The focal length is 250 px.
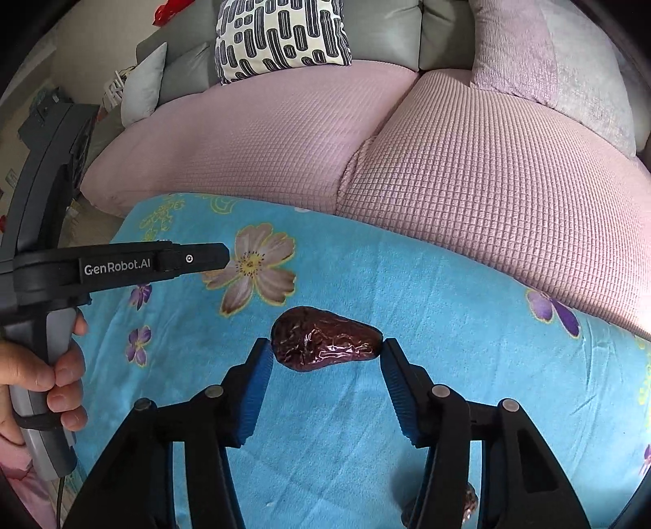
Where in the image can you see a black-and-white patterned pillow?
(284, 36)

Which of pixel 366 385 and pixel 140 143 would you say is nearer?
pixel 366 385

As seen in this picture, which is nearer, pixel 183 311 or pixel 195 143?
pixel 183 311

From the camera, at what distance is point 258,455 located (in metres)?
0.13

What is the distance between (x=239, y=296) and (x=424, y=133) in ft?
0.87

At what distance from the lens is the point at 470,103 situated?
254 mm

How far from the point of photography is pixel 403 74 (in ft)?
1.36

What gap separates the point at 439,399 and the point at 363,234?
0.476 feet

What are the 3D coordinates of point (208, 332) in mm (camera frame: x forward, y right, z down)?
(179, -91, 41)

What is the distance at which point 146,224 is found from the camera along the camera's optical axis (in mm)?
260

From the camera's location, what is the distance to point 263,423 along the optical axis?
0.14 metres

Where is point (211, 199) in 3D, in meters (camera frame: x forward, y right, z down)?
(0.252, -0.127, -0.091)

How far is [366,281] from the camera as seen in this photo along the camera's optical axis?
169 mm

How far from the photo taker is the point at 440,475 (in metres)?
0.04

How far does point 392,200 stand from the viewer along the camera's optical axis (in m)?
0.23

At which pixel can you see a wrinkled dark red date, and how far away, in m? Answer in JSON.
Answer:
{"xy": [326, 344], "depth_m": 0.114}

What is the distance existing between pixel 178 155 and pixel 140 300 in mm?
299

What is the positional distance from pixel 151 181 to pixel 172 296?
34.6 cm

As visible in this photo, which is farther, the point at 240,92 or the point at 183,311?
the point at 240,92
